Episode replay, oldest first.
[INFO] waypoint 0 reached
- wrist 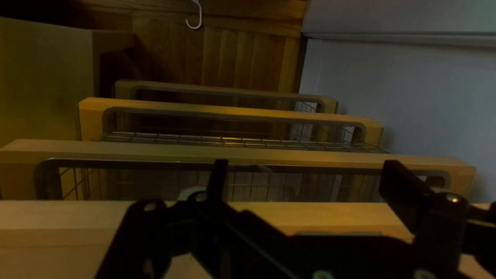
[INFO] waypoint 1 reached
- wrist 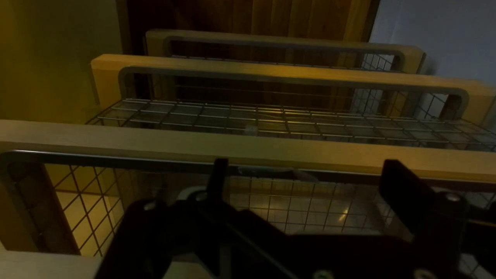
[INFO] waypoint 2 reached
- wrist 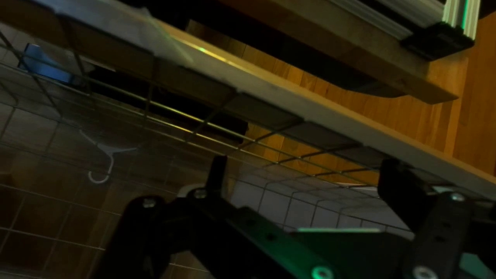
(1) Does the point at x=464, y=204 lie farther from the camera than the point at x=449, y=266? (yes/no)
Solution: yes
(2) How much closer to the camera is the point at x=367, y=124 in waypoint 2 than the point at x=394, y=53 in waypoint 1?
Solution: 47.4 cm
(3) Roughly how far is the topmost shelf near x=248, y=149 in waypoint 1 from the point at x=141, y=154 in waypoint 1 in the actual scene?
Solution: 8.1 cm
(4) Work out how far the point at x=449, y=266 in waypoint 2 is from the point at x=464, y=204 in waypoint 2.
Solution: 5.1 cm
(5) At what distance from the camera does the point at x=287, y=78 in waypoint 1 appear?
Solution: 38.3 cm
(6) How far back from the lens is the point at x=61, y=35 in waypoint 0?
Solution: 64.9 cm
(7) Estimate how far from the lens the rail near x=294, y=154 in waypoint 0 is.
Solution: 36.1 cm
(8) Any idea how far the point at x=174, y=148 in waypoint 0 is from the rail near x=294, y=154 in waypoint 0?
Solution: 14.9 cm
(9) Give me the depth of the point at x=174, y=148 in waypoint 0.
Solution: 33.9 cm
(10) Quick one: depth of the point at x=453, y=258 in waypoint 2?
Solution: 7.5 cm
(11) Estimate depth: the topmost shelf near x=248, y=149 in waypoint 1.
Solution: 22.3 cm
